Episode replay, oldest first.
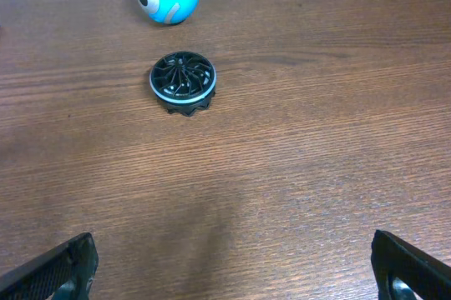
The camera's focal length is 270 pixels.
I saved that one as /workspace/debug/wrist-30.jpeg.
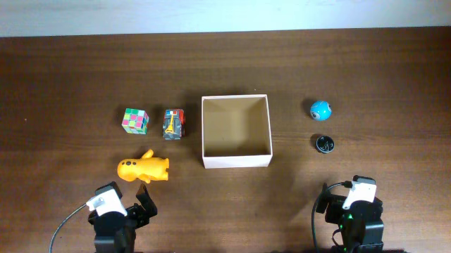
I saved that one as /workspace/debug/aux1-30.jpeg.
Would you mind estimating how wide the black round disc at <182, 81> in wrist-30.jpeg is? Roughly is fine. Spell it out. five centimetres
